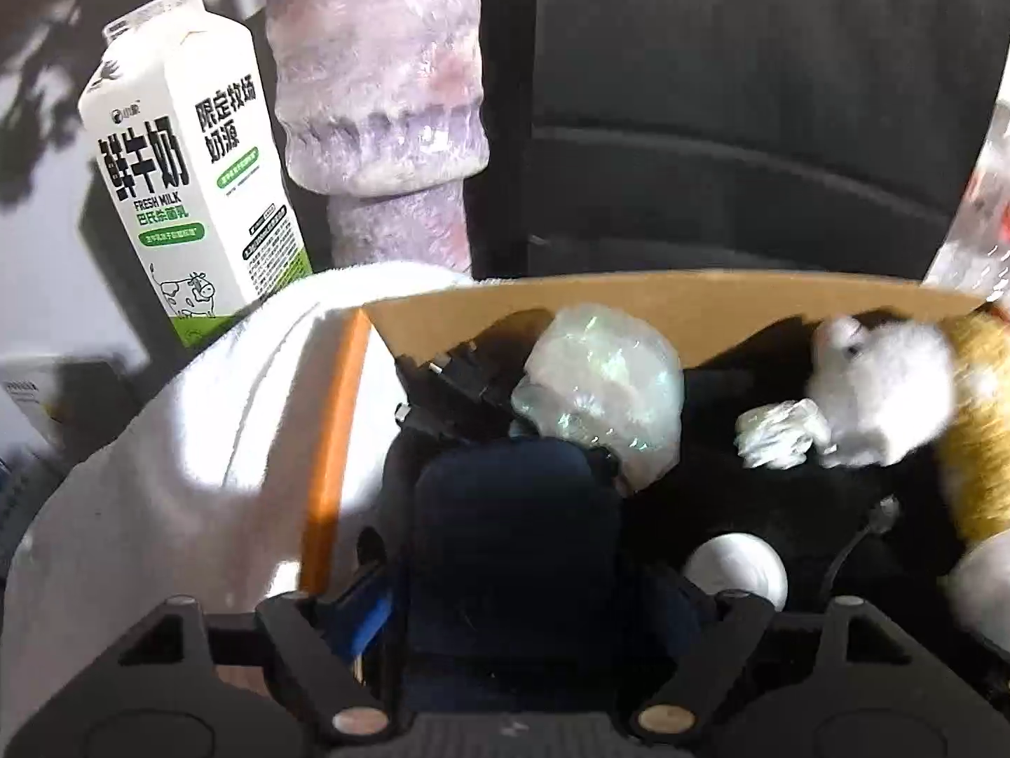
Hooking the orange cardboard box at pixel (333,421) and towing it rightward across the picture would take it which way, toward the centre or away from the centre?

toward the centre

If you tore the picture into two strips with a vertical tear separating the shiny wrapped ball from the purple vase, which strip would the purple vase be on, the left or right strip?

left

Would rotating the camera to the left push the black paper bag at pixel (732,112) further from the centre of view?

yes

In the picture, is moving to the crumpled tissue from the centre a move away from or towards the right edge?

towards

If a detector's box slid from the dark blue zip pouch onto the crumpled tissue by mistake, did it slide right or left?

right

